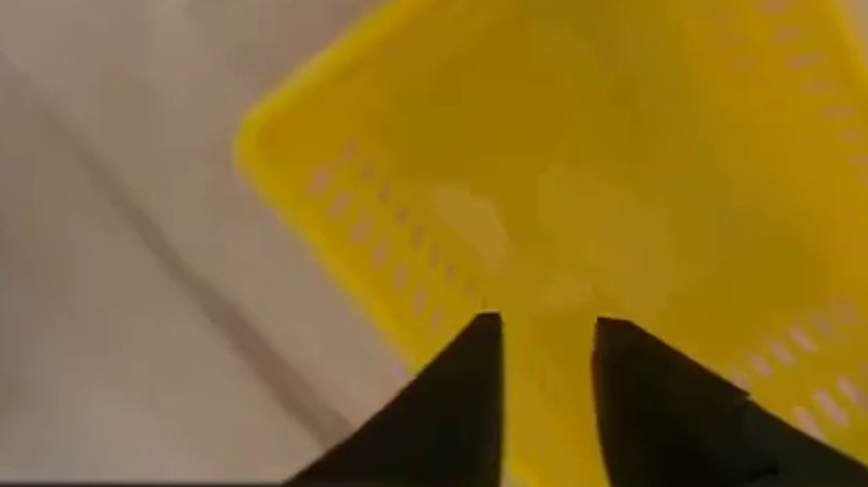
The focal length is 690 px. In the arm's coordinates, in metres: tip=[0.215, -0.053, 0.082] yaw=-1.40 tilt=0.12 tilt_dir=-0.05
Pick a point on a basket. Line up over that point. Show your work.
Basket: at (595, 138)
Where the gripper would land: (524, 220)
Gap right in the picture: about 0.020 m
Gap up in the picture: about 0.021 m
Picture right, in the arm's axes = (cos(yaw), sin(yaw)) = (cos(-1.40), sin(-1.40)) = (0.170, -0.985)
Picture up, in the arm's axes = (-sin(yaw), cos(yaw)) = (0.985, 0.170)
Move = gap right * picture right + gap up * picture up = 0.020 * (0.170, -0.985) + 0.021 * (0.985, 0.170) = (0.024, -0.016) m
Target = tip + move = (0.215, -0.053) + (0.024, -0.016) = (0.239, -0.069) m
Length of the move = sqrt(0.024^2 + (-0.016)^2) = 0.029 m
Lined up already (within 0.02 m)? 0.029 >= 0.02, so no
